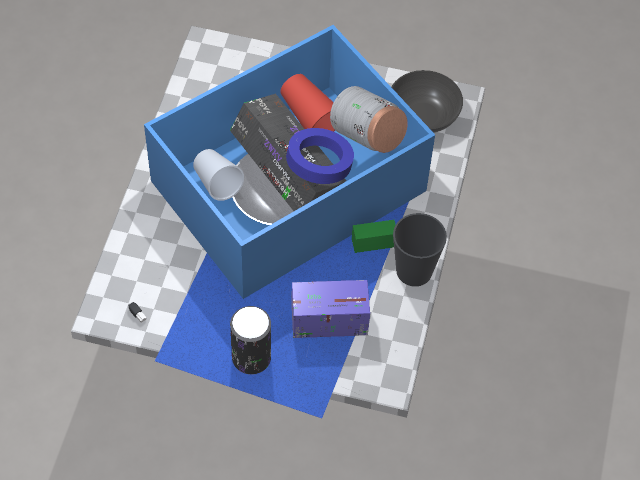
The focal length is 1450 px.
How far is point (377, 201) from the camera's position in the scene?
2532 mm

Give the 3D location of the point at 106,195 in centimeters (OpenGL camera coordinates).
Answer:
(-52.6, 11.0, -356.0)

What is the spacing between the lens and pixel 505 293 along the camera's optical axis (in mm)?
3441

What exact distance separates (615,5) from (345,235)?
5.598 feet

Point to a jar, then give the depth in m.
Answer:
(368, 119), 2.455 m

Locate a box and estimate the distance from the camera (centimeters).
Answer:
(270, 146), 251.5 centimeters

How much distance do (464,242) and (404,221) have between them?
3.533ft

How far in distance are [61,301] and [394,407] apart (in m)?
1.250

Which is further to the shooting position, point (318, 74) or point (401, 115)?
point (318, 74)

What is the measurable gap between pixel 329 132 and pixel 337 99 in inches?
2.32

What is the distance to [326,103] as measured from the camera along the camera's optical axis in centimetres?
254.1

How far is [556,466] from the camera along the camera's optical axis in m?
3.204

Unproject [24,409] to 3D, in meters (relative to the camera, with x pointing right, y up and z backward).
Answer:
(-0.663, -0.380, -3.243)

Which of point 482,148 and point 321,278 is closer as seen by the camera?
point 321,278

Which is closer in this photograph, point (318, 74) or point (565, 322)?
point (318, 74)

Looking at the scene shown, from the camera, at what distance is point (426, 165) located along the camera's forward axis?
2546 millimetres

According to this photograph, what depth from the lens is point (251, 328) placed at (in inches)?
91.37

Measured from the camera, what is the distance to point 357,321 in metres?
2.415

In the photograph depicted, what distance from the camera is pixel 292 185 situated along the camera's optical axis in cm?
250.2
